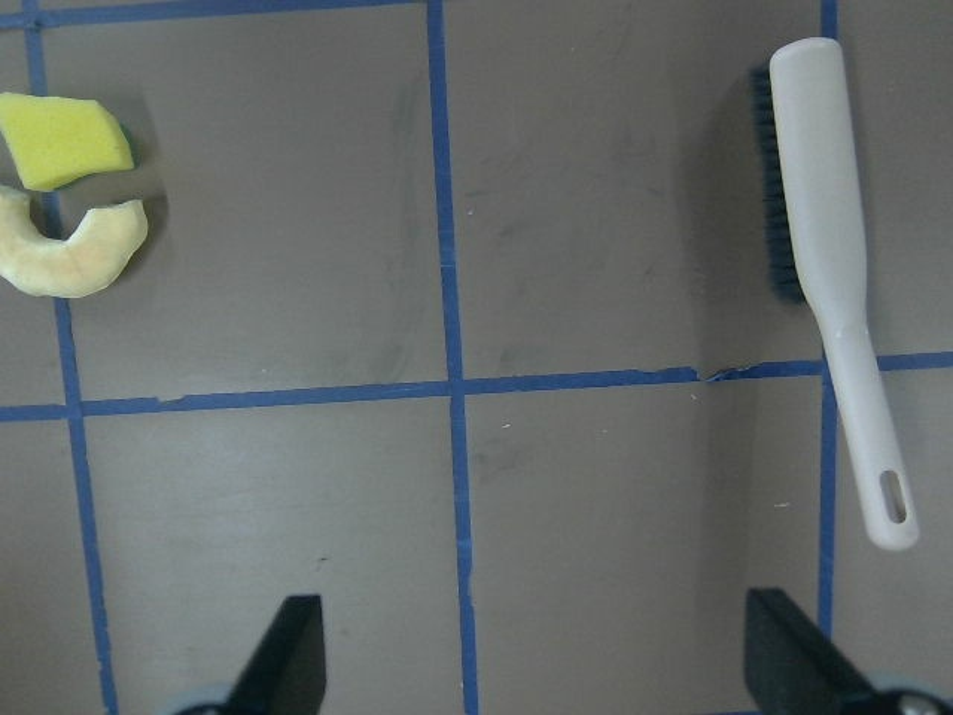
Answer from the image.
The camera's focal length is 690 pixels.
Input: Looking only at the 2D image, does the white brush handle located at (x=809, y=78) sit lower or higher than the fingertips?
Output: Higher.
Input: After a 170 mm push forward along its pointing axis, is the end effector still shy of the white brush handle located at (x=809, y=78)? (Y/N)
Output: Y.
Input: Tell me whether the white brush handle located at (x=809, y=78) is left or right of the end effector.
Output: Right.
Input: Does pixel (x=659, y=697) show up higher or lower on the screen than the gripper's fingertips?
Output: Lower.
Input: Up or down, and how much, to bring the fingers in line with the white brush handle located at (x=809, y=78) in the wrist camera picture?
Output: Up: 188 mm.
